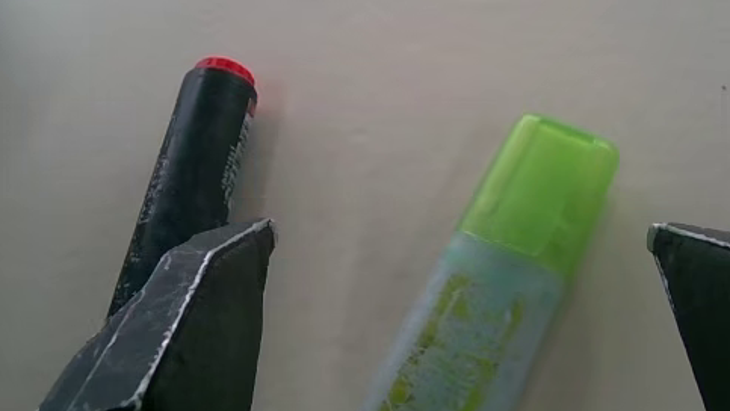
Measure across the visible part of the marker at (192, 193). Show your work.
Real size ≈ 1.9 cm
Edges: (149, 180), (228, 205)
Size in pixels = √((228 - 149)² + (205 - 180)²) = 83 px
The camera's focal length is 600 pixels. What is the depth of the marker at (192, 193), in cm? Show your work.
Distance from the camera = focal length · real size / size in pixels = 600 · 1.9 / 83 = 13.7 cm
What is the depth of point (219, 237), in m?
0.084
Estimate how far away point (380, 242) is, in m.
0.132
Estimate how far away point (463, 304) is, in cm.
11.7
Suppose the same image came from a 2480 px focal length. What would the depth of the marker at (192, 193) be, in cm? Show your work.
Distance from the camera = focal length · real size / size in pixels = 2480 · 1.9 / 83 = 56.8 cm
